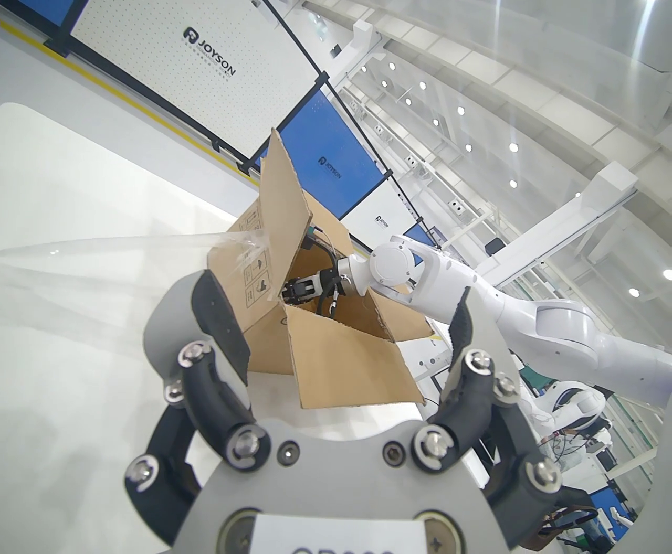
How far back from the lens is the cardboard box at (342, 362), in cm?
31.3
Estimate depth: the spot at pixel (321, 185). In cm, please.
303.8
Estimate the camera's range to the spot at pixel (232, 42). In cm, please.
173.4
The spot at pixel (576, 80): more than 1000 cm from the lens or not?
no
